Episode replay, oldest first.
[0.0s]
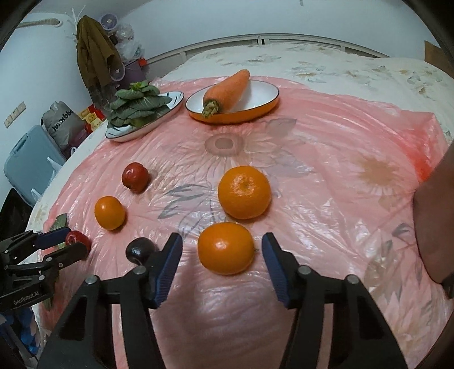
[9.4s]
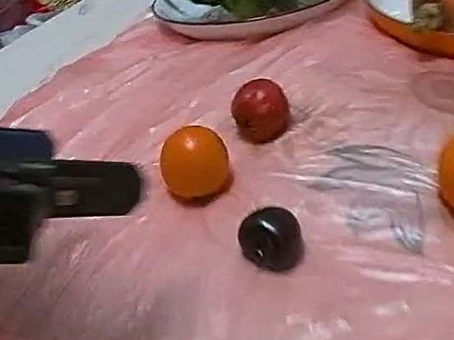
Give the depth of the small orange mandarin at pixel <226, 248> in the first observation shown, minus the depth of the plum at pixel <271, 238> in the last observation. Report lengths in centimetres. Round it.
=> -11 cm.
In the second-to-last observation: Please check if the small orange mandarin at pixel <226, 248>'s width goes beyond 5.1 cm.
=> No.
